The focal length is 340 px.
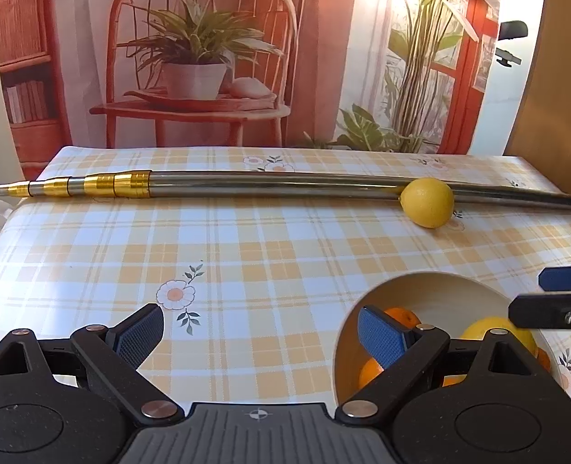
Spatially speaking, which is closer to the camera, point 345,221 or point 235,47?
point 345,221

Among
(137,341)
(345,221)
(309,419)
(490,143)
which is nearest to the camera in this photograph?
(309,419)

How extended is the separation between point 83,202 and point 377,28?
24.77 inches

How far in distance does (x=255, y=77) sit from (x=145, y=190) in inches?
17.21

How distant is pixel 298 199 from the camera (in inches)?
14.28

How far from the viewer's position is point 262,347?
22.1cm

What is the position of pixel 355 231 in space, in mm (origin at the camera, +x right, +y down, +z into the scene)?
(68, -1, 332)

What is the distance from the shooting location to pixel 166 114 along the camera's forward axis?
68.2 cm

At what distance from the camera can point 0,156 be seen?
78.4cm

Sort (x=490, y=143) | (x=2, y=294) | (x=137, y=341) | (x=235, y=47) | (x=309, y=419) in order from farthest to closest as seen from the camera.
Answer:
(x=490, y=143)
(x=235, y=47)
(x=2, y=294)
(x=137, y=341)
(x=309, y=419)

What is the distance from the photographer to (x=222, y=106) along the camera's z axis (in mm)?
684

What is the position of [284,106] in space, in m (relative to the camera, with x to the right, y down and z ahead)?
(0.000, -0.270, 0.702)

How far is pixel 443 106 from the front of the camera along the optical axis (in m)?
0.705

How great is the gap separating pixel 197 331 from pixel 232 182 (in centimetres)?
16.6

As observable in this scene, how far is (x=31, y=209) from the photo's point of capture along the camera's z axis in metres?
0.301

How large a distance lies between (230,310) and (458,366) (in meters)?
0.181

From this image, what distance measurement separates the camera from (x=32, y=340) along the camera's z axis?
0.075 meters

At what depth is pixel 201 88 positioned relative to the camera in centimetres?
65.4

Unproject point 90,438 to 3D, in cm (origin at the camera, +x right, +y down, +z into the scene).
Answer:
(-3.4, 3.7, 4.5)

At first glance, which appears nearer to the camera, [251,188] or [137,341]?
[137,341]

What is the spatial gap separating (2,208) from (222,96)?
48.2 cm

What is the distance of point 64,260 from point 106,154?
0.712 feet
